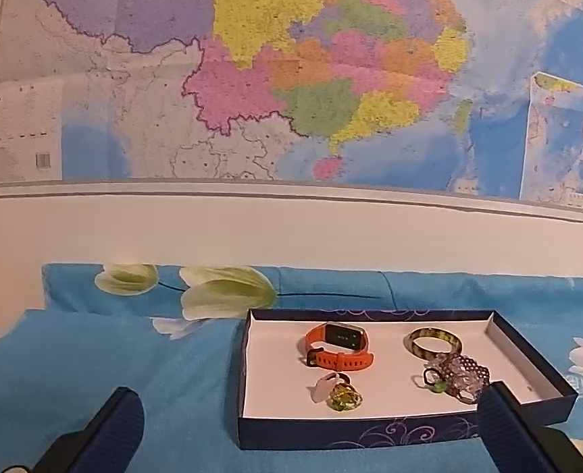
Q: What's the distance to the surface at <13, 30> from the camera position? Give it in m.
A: 0.447 m
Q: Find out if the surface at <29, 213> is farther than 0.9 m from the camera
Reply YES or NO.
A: NO
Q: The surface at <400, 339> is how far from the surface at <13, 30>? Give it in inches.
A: 26.5 in
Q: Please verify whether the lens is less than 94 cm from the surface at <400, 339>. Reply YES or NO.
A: YES
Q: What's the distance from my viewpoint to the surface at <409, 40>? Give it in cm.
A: 46.8 cm
